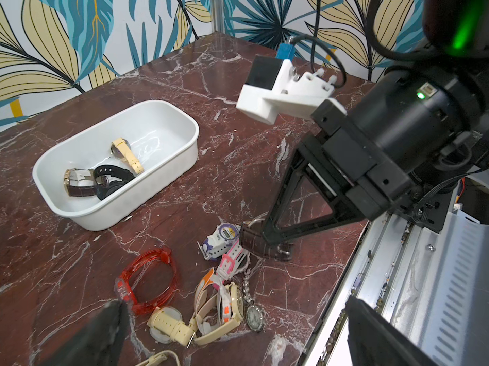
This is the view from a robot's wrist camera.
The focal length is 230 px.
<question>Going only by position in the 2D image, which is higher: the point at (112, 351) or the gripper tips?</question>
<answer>The gripper tips.</answer>
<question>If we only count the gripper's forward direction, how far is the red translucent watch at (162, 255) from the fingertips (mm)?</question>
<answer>173mm.</answer>
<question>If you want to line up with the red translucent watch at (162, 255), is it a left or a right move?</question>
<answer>Left.</answer>
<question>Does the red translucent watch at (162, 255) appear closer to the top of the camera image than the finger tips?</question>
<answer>Yes.</answer>
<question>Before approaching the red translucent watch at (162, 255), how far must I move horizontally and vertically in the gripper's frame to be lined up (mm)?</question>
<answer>Left 100mm, down 139mm.</answer>
